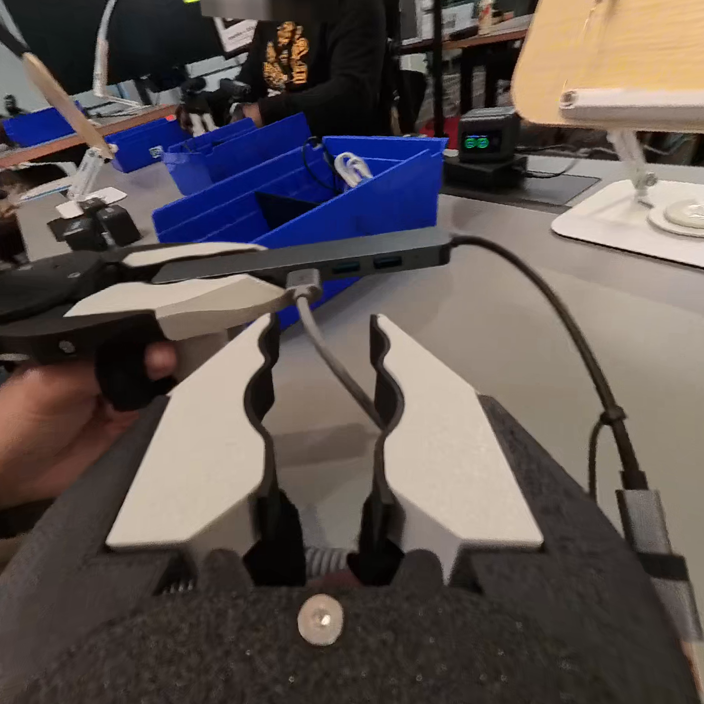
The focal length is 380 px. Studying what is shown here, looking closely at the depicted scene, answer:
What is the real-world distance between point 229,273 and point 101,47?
2.411 metres

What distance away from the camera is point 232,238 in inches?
20.08

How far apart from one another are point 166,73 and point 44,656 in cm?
408.2

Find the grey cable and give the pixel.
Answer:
(331, 364)

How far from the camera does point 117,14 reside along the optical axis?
8.946 feet

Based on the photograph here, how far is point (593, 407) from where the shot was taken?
26.2cm

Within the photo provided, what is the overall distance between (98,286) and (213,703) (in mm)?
197

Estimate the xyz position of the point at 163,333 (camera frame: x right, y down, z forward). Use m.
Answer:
(-0.079, -0.008, 0.155)

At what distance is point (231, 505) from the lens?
6.6 cm

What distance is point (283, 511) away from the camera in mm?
233

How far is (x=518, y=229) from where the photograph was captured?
0.465 meters

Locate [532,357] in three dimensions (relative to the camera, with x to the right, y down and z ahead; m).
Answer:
(0.138, 0.004, 0.305)

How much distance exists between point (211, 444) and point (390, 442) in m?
0.038

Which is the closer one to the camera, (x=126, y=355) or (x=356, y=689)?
(x=356, y=689)

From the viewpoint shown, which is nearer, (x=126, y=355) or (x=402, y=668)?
(x=402, y=668)

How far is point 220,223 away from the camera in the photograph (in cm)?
49.5

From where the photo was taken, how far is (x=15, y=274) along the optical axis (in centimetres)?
18.6
